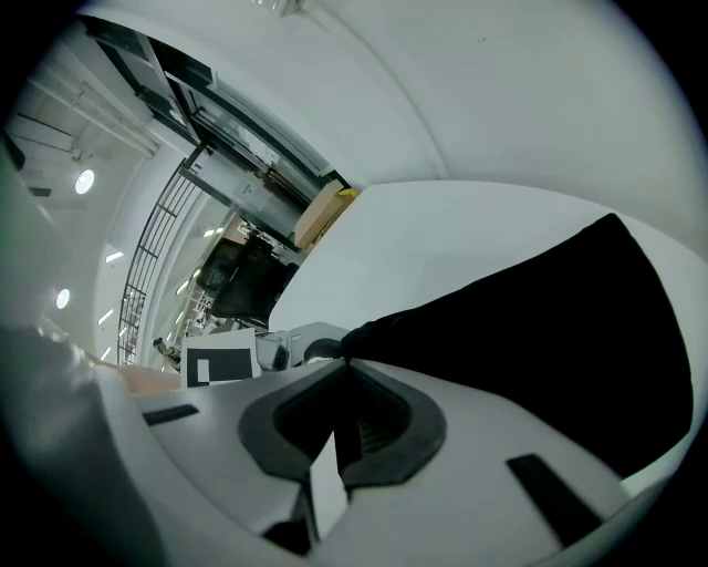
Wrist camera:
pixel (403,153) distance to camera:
34.5 cm
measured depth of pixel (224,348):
11.0 cm
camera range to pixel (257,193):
247.1 cm
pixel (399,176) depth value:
42.7 cm
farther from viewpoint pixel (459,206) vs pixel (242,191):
Pixel (242,191)
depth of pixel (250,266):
91.2 cm
